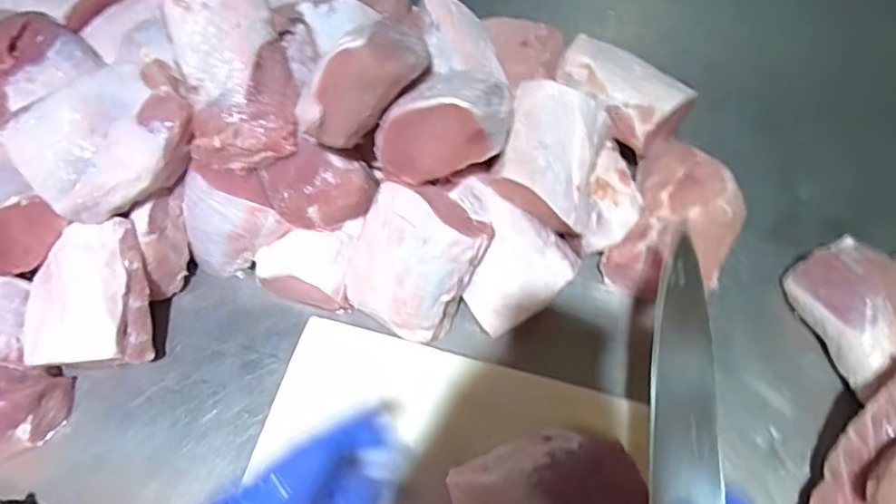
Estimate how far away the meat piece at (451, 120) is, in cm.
51.9
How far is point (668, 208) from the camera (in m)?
0.58
